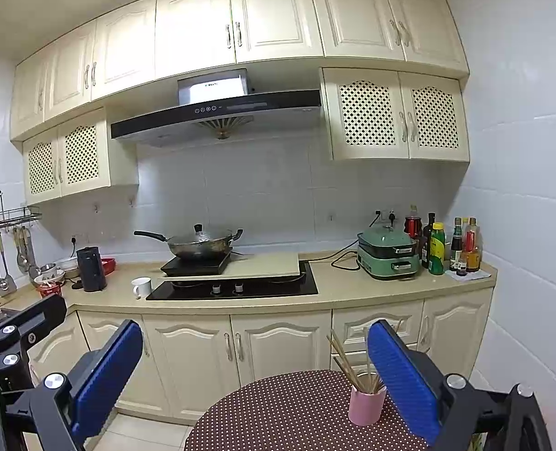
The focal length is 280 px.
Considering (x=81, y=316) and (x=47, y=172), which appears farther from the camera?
(x=47, y=172)

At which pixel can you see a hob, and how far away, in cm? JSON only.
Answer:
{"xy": [237, 286], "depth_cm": 115.0}

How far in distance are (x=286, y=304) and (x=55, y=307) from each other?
961 mm

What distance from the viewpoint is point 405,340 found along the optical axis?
1052mm

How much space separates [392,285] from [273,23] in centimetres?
122.1

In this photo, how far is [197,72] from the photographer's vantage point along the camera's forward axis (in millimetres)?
1053

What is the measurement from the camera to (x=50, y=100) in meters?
1.041

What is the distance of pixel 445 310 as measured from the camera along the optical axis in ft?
3.369

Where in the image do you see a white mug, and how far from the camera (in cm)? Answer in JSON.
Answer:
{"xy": [142, 287], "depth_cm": 112.8}

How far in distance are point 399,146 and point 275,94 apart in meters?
0.606

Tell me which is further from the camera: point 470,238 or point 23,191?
point 23,191

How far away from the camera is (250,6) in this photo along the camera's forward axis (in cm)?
97.0

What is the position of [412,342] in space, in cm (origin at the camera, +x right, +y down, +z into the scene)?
(59.6, 49.3, 105.3)

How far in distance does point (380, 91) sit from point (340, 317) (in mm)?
1001

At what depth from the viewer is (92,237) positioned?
160.7 cm

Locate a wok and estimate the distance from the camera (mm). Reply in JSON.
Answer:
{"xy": [200, 242], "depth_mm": 1212}

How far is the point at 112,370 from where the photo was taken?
8.1cm

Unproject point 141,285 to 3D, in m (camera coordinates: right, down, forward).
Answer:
(-0.600, 0.262, 1.127)

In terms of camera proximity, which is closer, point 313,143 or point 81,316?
point 81,316

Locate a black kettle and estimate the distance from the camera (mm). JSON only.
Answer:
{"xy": [91, 268], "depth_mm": 1203}

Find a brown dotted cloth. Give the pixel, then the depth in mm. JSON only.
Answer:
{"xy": [292, 448], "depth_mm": 457}

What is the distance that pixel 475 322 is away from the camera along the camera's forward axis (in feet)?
3.396

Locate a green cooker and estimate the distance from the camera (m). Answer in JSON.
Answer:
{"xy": [388, 252], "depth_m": 1.128}
